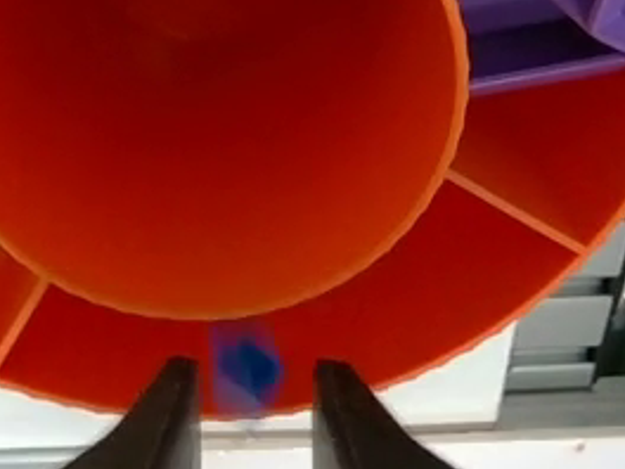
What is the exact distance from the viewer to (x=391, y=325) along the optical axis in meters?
0.17

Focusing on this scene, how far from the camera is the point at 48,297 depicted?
0.537ft

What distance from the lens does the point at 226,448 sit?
0.991ft

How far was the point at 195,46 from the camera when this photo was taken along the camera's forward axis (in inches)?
7.22

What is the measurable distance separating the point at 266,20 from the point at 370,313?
0.196 ft

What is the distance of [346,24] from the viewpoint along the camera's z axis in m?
0.15

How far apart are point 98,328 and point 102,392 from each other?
12 mm

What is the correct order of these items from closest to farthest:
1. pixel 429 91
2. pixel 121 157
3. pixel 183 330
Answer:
pixel 429 91
pixel 121 157
pixel 183 330

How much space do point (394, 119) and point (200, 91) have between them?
0.05 meters

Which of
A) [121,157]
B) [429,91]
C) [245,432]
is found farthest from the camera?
[245,432]

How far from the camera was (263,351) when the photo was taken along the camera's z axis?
0.17 metres

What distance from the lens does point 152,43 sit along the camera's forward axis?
0.593 ft

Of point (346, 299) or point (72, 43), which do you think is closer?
point (72, 43)

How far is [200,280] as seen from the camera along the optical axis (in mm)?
124

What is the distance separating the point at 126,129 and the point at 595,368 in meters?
0.21

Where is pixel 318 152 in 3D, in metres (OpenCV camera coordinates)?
(0.001, -0.012, 0.139)

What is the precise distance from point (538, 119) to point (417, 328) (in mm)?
42

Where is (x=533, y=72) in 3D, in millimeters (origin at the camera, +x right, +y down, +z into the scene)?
(35, -26, 149)

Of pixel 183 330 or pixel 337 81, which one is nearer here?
pixel 337 81

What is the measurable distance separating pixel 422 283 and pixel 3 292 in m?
0.07

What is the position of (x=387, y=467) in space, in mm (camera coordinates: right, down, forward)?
(8, 24, 98)

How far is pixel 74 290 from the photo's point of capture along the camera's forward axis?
11.7 centimetres
